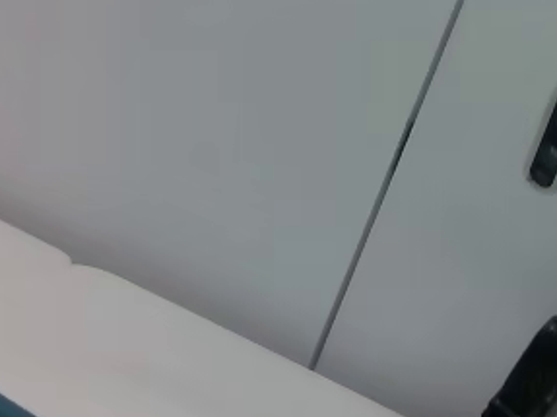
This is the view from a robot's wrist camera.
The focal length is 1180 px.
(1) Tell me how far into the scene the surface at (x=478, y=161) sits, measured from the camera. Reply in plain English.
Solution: Looking through the camera, the surface at (x=478, y=161) is about 0.892 m away.
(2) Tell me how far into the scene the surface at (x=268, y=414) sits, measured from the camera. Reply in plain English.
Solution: Looking through the camera, the surface at (x=268, y=414) is about 0.787 m away.
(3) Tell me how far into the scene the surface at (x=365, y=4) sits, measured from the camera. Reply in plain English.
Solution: Looking through the camera, the surface at (x=365, y=4) is about 0.914 m away.
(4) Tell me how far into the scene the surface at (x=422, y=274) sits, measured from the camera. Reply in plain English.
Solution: Looking through the camera, the surface at (x=422, y=274) is about 0.912 m away.
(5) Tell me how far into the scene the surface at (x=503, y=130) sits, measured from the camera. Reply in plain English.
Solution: Looking through the camera, the surface at (x=503, y=130) is about 0.883 m away.
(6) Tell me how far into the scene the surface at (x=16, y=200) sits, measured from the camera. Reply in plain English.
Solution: Looking through the camera, the surface at (x=16, y=200) is about 1.028 m away.
